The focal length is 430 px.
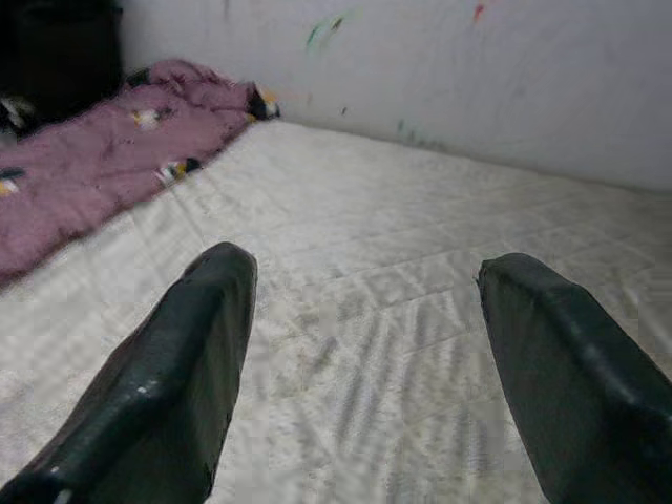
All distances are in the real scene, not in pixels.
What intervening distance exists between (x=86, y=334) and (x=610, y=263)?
933 millimetres

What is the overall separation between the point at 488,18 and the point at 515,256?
1211 millimetres

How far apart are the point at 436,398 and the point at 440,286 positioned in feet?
0.773

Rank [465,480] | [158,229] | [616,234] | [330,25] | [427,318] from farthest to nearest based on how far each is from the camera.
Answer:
[330,25] → [616,234] → [158,229] → [427,318] → [465,480]

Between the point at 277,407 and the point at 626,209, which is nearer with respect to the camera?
the point at 277,407

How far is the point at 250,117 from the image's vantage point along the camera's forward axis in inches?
50.26

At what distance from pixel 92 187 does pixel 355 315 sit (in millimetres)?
579

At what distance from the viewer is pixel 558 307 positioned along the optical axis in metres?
0.072

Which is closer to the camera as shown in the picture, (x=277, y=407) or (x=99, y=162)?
(x=277, y=407)

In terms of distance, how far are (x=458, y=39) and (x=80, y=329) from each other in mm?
1101

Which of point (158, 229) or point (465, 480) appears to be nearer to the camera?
point (465, 480)

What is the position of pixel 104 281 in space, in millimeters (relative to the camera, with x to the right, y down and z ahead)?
(-353, 50, 656)

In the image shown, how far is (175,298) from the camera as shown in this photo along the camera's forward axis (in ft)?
0.230

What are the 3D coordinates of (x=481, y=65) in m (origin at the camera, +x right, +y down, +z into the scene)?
(0.396, -0.497, 1.151)

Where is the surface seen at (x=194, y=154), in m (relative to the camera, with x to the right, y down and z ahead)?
(-0.332, -0.224, 1.011)

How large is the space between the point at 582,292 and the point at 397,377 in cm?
50.9

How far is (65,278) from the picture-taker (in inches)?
25.68

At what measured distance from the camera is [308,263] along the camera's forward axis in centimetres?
74.2

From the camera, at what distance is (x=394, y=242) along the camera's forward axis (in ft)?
2.712

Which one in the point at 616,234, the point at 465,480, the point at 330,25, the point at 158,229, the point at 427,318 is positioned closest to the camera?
the point at 465,480

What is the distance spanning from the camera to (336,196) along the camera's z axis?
0.960 meters

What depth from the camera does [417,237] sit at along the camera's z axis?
33.51 inches

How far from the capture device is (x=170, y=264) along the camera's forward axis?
0.704 meters
